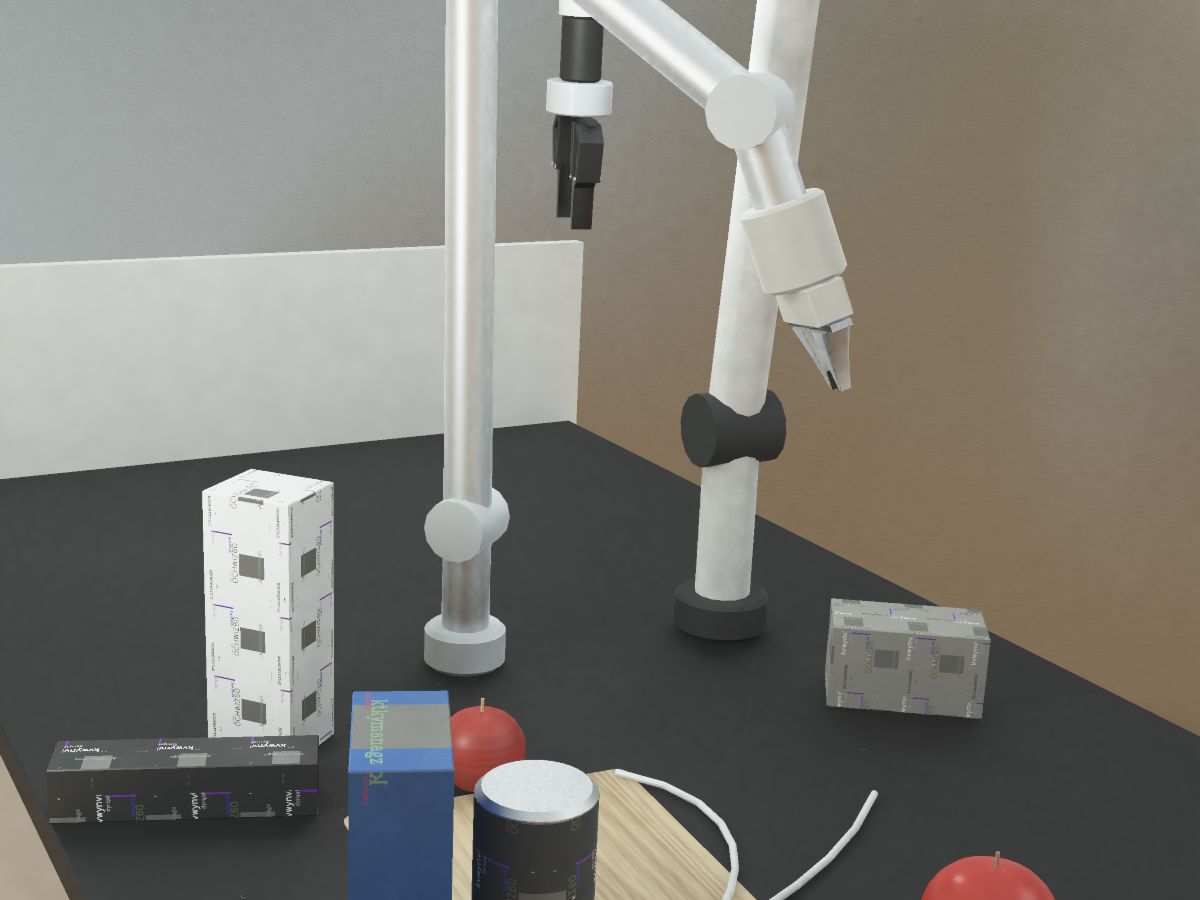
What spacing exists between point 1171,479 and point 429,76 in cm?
208.4

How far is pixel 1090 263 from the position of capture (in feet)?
10.819

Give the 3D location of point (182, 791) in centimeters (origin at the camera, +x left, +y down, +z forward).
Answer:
(28.7, 23.5, 113.6)

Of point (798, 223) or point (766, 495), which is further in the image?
point (766, 495)

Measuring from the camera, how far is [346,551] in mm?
1687

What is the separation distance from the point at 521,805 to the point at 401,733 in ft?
0.286

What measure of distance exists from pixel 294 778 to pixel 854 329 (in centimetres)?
265.5

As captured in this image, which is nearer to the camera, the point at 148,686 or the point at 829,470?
the point at 148,686

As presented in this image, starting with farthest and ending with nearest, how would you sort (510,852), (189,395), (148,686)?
(189,395) → (148,686) → (510,852)

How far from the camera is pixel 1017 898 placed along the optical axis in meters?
0.953

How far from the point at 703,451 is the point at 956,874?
55.8cm

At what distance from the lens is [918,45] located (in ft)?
11.225

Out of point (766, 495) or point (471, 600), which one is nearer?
point (471, 600)

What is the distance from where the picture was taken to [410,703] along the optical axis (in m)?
0.955

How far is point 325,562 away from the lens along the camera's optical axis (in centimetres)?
123.0

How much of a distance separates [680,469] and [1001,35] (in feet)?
4.149

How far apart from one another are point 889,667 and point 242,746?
0.525 meters

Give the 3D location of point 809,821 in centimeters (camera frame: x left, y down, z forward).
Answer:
(-14.9, 26.5, 117.9)

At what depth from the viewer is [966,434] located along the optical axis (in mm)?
3529

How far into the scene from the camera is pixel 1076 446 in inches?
133.44

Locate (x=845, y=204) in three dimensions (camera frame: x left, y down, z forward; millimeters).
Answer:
(-533, -533, 3591)

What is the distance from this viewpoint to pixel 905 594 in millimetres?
1636

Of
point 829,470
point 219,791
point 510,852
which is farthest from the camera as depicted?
point 829,470
